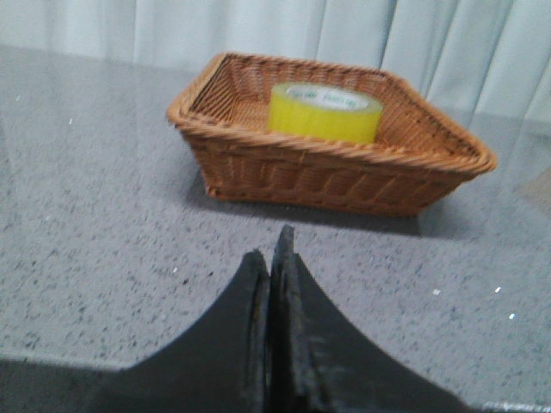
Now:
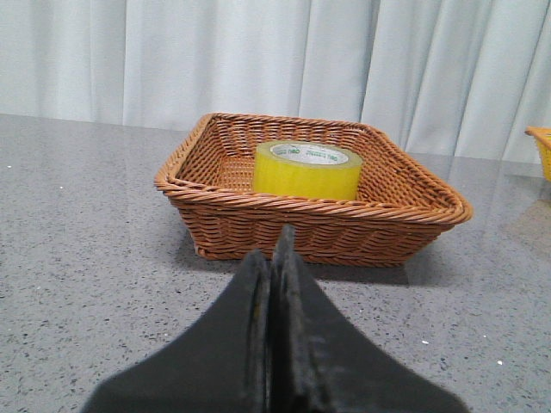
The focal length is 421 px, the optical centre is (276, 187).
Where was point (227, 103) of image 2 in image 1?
[242, 44]
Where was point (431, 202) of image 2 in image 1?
[453, 152]
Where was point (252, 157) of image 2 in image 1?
[267, 100]
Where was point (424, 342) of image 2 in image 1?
[435, 292]
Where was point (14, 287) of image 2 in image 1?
[22, 217]
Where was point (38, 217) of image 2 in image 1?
[47, 149]
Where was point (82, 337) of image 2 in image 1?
[90, 268]
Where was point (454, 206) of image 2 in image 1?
[477, 156]
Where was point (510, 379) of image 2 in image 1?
[522, 332]
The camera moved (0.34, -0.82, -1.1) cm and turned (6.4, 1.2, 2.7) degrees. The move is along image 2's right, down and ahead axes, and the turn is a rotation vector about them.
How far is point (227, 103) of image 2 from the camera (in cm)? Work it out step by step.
Match in image 1: (242, 44)
Lens distortion: small
Corrected for the turn = (242, 44) rotated by (-6.4, -1.2, -2.7) degrees = (229, 96)
Shift in y = 96 - 103 = -7 px, too small to triangulate
Depth ≈ 77.0 cm
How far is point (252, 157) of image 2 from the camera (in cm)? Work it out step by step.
Match in image 1: (267, 100)
Lens distortion: small
Corrected for the turn = (267, 100) rotated by (-6.4, -1.2, -2.7) degrees = (255, 149)
Shift in y = 149 - 157 = -8 px, too small to triangulate
Depth ≈ 60.2 cm
